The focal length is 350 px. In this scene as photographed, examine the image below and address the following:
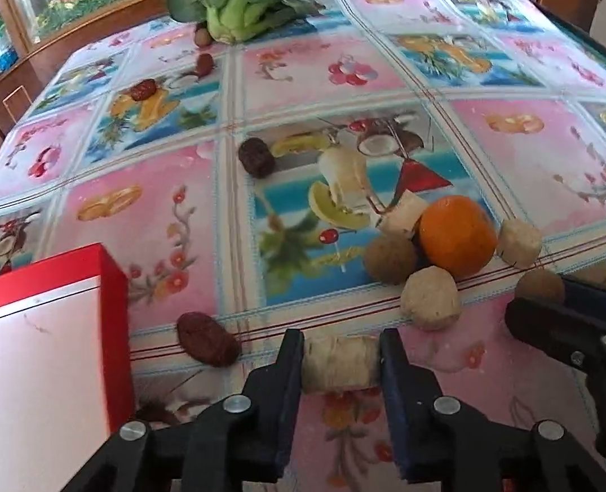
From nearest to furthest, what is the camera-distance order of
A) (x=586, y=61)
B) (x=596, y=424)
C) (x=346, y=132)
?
(x=596, y=424), (x=346, y=132), (x=586, y=61)

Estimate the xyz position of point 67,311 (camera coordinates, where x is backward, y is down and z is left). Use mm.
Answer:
(-155, 34, 129)

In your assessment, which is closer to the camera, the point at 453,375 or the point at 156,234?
the point at 453,375

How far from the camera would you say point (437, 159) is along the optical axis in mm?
190

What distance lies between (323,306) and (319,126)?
0.126m

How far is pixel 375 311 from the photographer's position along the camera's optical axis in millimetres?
143

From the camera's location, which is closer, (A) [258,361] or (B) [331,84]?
(A) [258,361]

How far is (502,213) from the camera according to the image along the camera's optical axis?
6.43 inches

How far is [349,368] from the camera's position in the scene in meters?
0.105

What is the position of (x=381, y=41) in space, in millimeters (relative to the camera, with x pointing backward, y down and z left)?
(-295, -204, -73)

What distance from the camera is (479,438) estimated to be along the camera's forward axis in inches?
2.37

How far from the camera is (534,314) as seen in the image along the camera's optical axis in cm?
10.4

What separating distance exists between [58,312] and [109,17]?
3.905 feet

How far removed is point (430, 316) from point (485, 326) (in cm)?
3.1

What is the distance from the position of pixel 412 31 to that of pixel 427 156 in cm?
22.1

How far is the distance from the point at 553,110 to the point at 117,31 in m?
1.265

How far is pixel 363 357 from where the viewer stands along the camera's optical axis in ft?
0.348

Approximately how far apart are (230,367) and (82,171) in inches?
8.11

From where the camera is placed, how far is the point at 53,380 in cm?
13.2

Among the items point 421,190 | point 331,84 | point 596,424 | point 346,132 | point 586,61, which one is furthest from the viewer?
point 586,61

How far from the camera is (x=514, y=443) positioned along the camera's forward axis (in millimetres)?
59

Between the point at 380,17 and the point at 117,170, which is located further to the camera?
the point at 380,17

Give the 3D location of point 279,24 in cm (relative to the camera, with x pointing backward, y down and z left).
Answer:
(-34.7, -26.0, 3.4)
